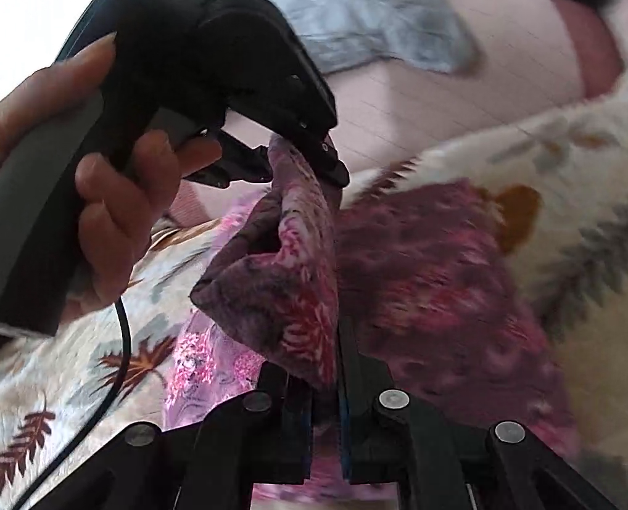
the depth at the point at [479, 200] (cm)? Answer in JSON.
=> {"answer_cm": 30.2}
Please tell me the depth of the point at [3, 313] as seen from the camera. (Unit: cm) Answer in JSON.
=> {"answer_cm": 6.7}
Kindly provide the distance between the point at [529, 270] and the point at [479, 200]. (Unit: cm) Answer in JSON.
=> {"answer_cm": 9.2}
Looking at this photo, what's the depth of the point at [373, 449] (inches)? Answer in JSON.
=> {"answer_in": 2.8}
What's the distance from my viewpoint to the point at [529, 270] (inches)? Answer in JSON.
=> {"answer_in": 9.1}
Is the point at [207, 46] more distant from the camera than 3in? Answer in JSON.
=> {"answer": true}
